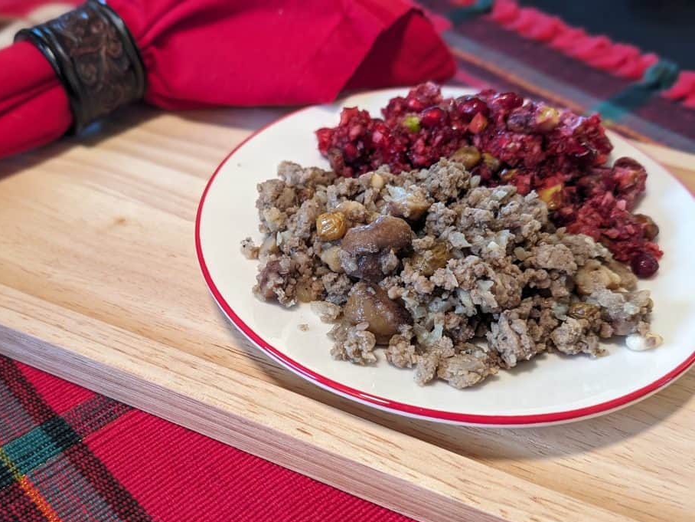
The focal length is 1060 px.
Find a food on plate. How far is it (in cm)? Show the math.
Location: (438, 271)
Endpoints: (244, 240), (649, 319)
Apparent size = sqrt((649 - 244)^2 + (319 - 240)^2) = 413 px
Real size ≈ 14.2 cm
Depth = focal length * real size / apparent size = 1060 * 14.2 / 413 = 36.4 cm
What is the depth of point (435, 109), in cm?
41.9
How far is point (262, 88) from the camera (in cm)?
49.7
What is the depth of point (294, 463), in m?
0.36
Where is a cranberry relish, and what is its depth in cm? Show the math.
Location: (507, 158)
Endpoints: (344, 108), (653, 221)
Apparent size = sqrt((653 - 344)^2 + (221 - 108)^2) = 329 px
Real size ≈ 12.8 cm
Depth = focal length * real size / apparent size = 1060 * 12.8 / 329 = 41.2 cm
